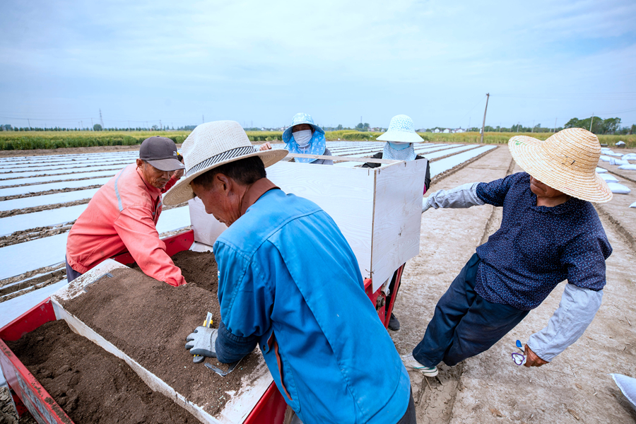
width check, the dark blue trousers vs 86 cm: is it wider No
For a two-finger grasp, how wide is the gray long sleeve at (x=567, y=321)? About 15 cm
Compute the depth of the gray long sleeve at (x=567, y=321) in camera coordinates. About 144 cm
